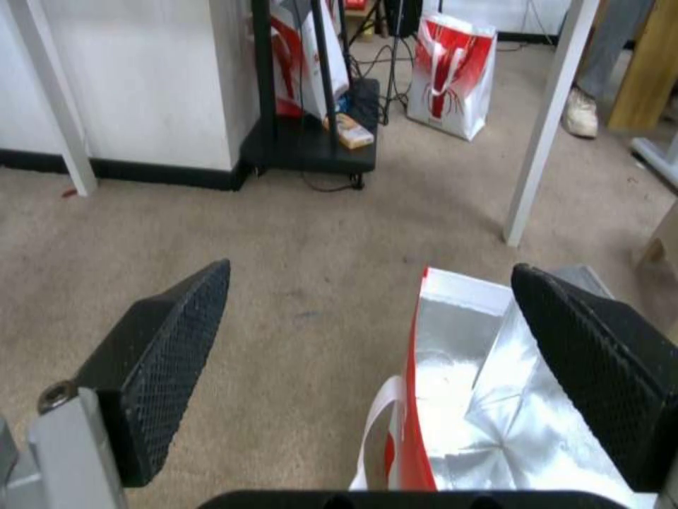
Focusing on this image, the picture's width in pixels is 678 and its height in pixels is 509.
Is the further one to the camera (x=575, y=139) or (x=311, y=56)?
(x=575, y=139)

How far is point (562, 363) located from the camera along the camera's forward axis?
98 millimetres

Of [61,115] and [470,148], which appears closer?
[61,115]

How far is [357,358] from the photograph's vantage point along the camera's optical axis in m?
0.66

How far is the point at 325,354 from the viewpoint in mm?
663

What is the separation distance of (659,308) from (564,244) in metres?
0.22

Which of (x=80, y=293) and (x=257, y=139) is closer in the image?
(x=80, y=293)

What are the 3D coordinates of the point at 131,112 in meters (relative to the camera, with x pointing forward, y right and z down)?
(0.961, -0.588, -0.306)

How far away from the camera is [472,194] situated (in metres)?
1.08

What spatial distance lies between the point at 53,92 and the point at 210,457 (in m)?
0.85

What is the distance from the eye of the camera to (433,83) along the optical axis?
1318 millimetres

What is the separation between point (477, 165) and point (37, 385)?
126.2cm

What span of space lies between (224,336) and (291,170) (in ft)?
1.84

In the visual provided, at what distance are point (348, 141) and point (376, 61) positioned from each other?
118.5 centimetres

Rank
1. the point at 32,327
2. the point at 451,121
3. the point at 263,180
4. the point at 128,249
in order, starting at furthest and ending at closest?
the point at 451,121, the point at 263,180, the point at 128,249, the point at 32,327

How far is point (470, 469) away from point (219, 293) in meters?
0.48

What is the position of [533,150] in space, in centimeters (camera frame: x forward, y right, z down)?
(79.1, 45.3, -18.6)

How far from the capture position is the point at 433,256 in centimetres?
87.0

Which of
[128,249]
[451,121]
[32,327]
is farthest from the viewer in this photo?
[451,121]

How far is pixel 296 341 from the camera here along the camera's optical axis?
26.81 inches

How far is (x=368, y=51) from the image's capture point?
7.241 ft

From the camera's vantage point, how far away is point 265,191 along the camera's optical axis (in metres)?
1.04

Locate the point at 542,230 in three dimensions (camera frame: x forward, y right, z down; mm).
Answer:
(968, 578, -55)
